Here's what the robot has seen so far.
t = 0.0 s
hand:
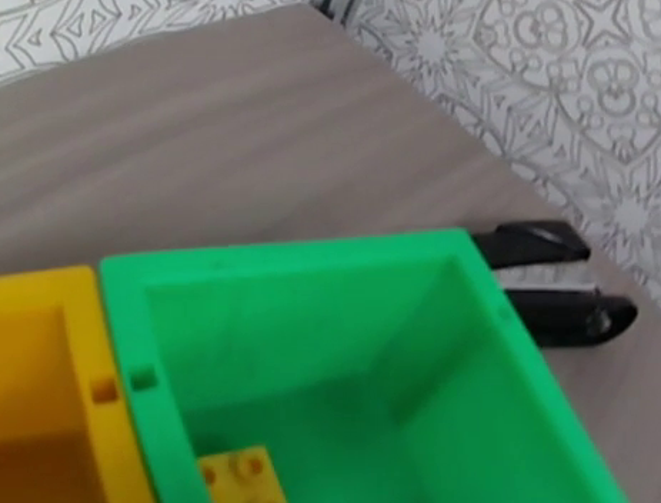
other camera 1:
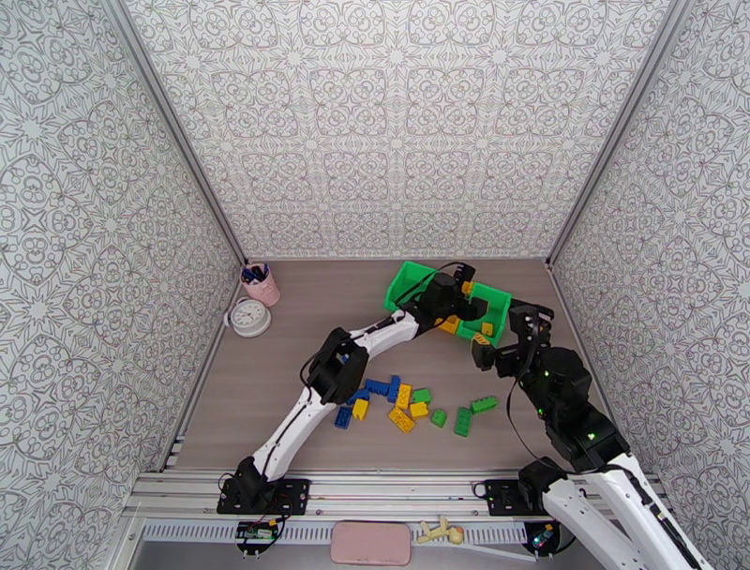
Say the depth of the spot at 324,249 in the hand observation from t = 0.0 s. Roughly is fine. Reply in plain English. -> The distance from the camera to the spot at 324,249 in the hand observation from t = 0.0 s is 17cm.
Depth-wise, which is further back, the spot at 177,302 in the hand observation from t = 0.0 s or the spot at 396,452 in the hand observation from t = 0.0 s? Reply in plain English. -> Seen from the camera, of the spot at 177,302 in the hand observation from t = 0.0 s and the spot at 396,452 in the hand observation from t = 0.0 s the further one is the spot at 396,452 in the hand observation from t = 0.0 s.
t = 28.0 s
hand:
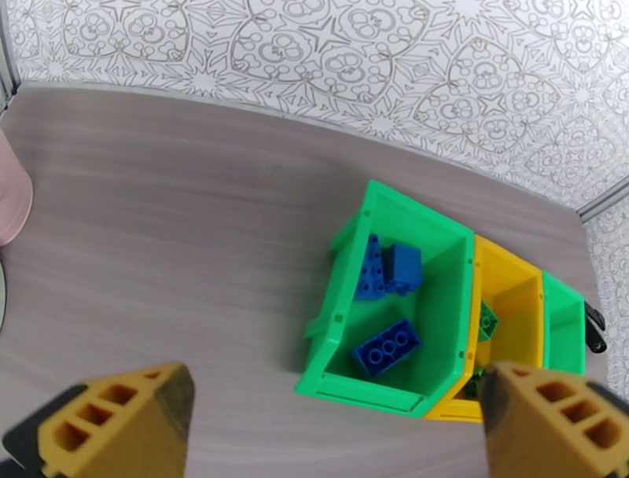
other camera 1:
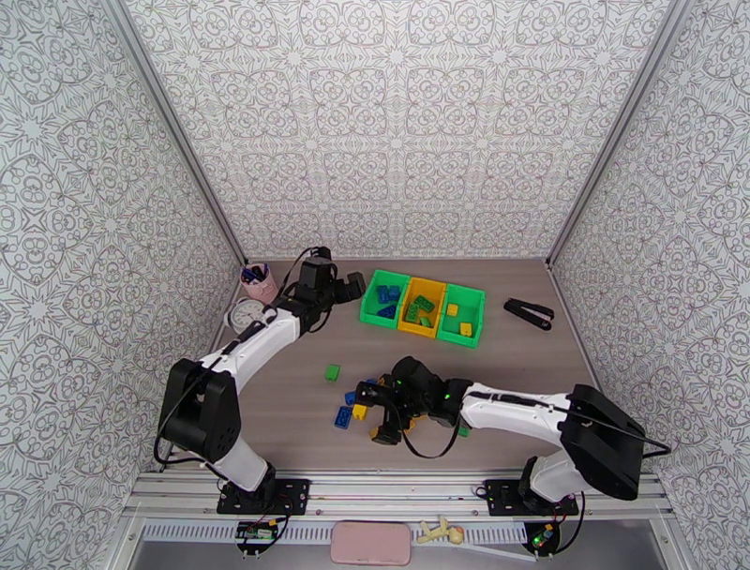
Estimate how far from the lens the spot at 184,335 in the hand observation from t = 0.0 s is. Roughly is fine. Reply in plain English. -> Looking through the camera, the spot at 184,335 in the hand observation from t = 0.0 s is about 16cm away.
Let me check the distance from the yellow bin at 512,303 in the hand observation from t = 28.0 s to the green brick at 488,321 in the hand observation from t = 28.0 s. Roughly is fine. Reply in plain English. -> As the crow flies, the yellow bin at 512,303 in the hand observation from t = 28.0 s to the green brick at 488,321 in the hand observation from t = 28.0 s is 4cm.
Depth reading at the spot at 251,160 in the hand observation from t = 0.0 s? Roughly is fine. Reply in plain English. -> The estimated depth of the spot at 251,160 in the hand observation from t = 0.0 s from the camera is 30cm.
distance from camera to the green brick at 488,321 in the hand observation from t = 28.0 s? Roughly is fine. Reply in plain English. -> The distance between the camera and the green brick at 488,321 in the hand observation from t = 28.0 s comes out to 33cm.
